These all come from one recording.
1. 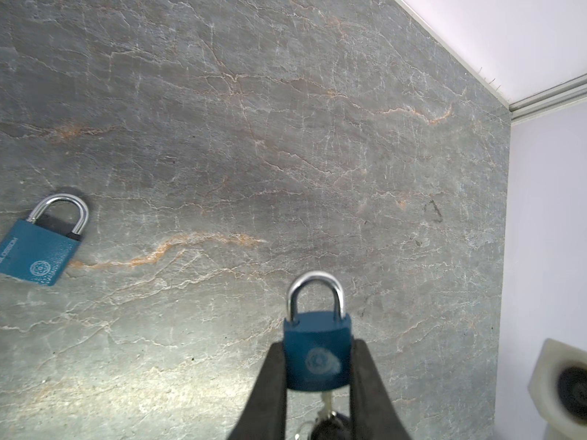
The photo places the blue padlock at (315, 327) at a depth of 86 millimeters.
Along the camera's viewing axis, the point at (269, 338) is 272 millimeters out.
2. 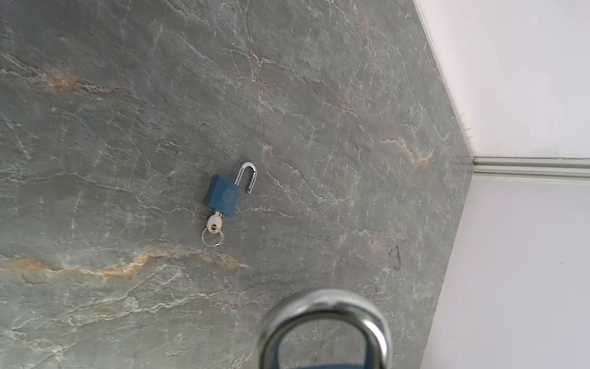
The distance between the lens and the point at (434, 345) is 663 millimeters.
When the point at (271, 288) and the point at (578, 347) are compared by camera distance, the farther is the point at (578, 347).
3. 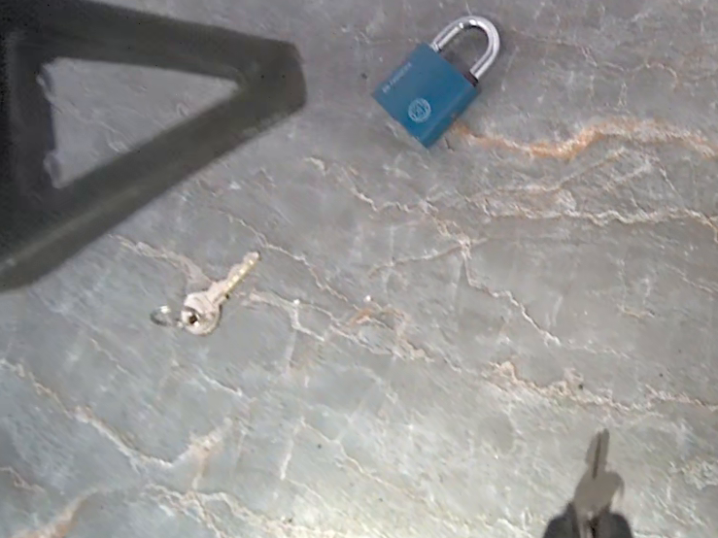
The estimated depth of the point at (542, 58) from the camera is 291 millimeters.
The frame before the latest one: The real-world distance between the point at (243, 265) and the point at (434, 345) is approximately 525 millimeters.
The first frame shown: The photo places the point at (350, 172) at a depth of 329 millimeters.
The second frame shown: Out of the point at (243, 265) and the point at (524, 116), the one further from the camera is the point at (524, 116).
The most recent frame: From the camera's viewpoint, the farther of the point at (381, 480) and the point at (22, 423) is the point at (22, 423).
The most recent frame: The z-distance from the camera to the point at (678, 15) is 264 millimeters.
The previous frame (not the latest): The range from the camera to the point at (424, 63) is 559 millimeters.
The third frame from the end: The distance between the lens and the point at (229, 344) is 255 millimeters.
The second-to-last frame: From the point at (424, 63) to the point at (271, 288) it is 408 millimeters.
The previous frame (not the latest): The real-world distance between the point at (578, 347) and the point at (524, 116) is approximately 397 millimeters.
